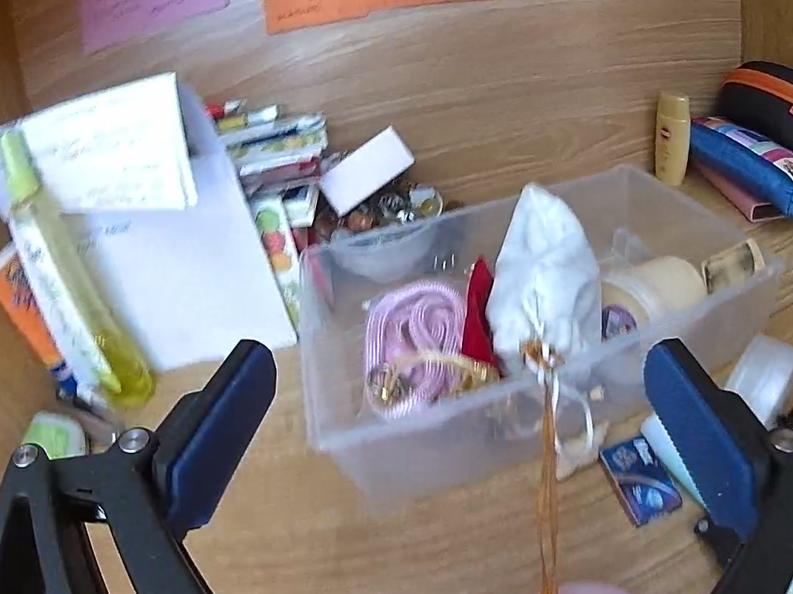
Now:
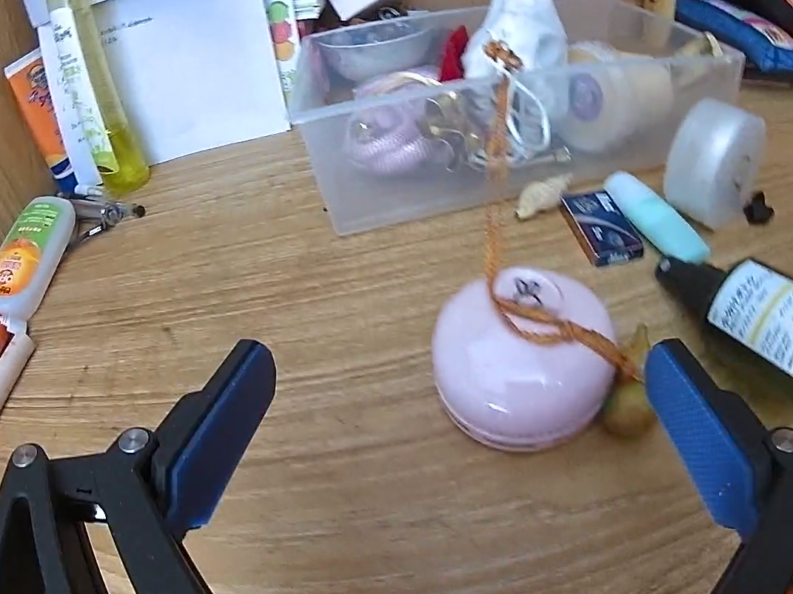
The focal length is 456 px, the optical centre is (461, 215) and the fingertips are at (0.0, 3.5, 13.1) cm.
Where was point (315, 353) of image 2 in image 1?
out of view
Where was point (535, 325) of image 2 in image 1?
out of view
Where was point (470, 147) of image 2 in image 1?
[505, 423]
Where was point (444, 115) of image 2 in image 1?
[478, 401]
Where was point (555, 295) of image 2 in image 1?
out of view
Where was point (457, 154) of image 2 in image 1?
[492, 430]
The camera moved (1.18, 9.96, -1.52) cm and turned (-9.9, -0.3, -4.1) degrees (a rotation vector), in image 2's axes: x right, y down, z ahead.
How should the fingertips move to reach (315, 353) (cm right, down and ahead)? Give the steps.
Same point in image 1: out of view, so can't triangulate
Estimated depth: about 17.7 cm
Right of the camera: about -6.1 cm
Down from the camera: about 5.8 cm
Offset = (right, down, depth) - fingertips = (-6.1, 5.8, 17.7) - (0.0, 3.5, 13.1) = (-6.1, 2.3, 4.6) cm
If I closed now, would that point be between the fingertips? no
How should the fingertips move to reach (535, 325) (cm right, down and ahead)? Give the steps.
Same point in image 1: out of view, so can't triangulate
Estimated depth: about 13.1 cm
Right of the camera: about 2.2 cm
Down from the camera: about 3.3 cm
Offset = (right, down, depth) - fingertips = (2.2, 3.3, 13.1) - (0.0, 3.5, 13.1) = (2.2, -0.2, 0.0) cm
If I closed now, would that point be between the fingertips? maybe
